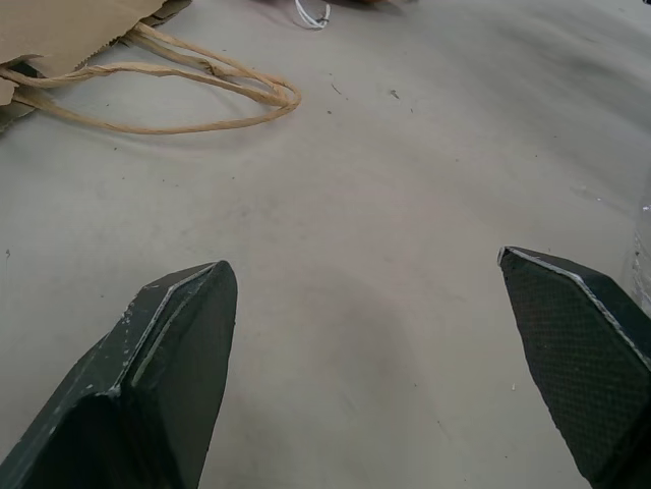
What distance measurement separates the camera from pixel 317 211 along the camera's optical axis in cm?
15.8

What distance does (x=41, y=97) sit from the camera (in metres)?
0.15

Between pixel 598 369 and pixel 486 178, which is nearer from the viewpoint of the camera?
pixel 598 369

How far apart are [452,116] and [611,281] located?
0.18m

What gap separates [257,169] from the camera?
0.16 m

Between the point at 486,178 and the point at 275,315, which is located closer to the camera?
the point at 275,315

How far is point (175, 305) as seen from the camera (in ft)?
0.23

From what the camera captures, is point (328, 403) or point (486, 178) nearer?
point (328, 403)

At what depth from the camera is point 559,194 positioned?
21.4 cm

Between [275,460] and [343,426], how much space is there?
21 mm

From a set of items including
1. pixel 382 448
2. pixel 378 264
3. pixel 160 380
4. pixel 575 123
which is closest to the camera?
pixel 160 380

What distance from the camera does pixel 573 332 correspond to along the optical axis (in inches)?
2.78

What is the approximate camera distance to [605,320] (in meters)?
0.06

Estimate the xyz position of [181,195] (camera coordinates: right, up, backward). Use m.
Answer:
(-0.053, 0.017, -0.144)

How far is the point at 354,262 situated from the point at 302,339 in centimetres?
3.7

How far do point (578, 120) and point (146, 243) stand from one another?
0.932 ft

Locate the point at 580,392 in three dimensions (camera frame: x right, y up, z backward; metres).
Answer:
(0.044, -0.026, -0.069)

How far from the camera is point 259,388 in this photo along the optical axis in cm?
11.1

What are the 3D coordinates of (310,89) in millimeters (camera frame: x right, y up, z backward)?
(-9, 80, -209)

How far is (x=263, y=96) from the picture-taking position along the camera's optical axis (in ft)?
0.62

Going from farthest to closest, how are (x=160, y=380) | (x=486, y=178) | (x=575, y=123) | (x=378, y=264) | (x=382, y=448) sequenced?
(x=575, y=123), (x=486, y=178), (x=378, y=264), (x=382, y=448), (x=160, y=380)

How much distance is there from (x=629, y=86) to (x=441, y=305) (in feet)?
1.07

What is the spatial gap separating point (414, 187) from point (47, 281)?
14.4 centimetres
